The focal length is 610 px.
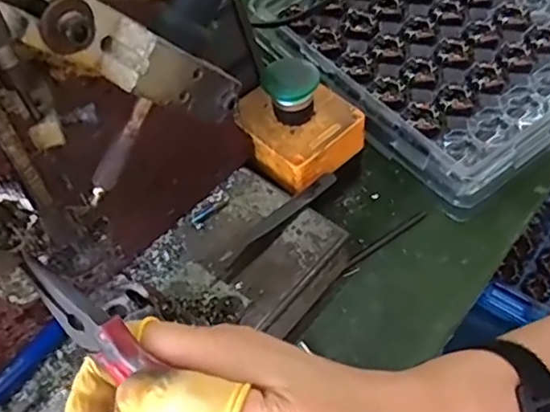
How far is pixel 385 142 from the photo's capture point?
0.477 m

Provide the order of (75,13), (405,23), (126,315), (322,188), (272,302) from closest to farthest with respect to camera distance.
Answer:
(75,13) < (126,315) < (272,302) < (322,188) < (405,23)

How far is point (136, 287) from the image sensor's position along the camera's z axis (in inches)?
11.95

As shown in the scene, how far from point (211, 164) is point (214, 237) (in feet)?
0.165

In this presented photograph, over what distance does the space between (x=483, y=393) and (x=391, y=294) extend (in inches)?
7.09

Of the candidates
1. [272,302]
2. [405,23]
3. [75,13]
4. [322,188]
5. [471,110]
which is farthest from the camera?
[405,23]

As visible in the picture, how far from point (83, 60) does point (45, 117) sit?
0.074 feet

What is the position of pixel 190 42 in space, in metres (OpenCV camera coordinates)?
(-0.029, -0.058, 0.228)

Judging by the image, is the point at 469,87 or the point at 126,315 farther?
the point at 469,87

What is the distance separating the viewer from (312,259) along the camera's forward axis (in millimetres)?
386

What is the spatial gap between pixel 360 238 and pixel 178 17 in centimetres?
26.0

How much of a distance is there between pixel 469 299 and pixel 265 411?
0.259 m

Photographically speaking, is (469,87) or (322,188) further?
(469,87)

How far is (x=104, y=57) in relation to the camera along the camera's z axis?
213 millimetres

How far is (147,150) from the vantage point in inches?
14.35

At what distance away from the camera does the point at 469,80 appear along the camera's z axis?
498 millimetres

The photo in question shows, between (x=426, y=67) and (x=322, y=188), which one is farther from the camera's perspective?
(x=426, y=67)

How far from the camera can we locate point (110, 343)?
0.727 ft

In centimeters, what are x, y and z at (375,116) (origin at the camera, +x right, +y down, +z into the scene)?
(8.0, -6.9, 47.7)

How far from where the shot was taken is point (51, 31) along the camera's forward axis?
0.191 metres

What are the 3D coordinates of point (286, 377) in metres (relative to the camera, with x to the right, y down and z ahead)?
(0.004, 0.060, 0.206)

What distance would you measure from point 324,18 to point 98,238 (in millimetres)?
381

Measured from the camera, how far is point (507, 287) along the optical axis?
64.6 cm
